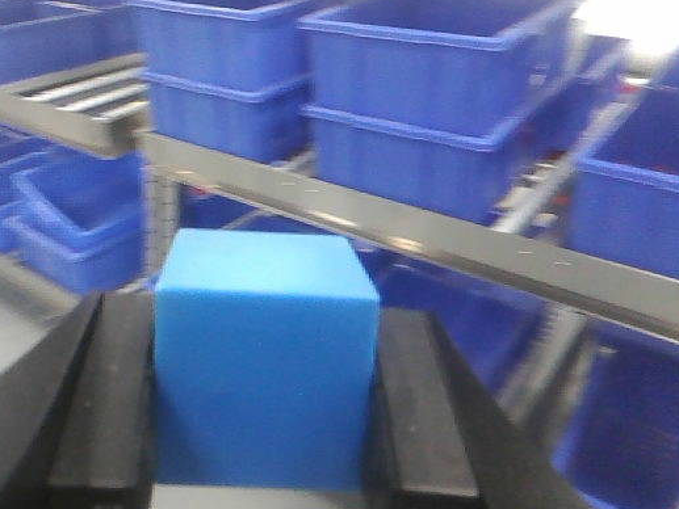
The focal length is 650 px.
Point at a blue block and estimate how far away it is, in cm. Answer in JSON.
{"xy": [269, 315], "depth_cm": 9.8}
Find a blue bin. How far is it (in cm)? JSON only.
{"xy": [439, 57], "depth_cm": 101.3}
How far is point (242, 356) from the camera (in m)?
0.101
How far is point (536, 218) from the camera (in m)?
1.180
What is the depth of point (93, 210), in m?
2.145
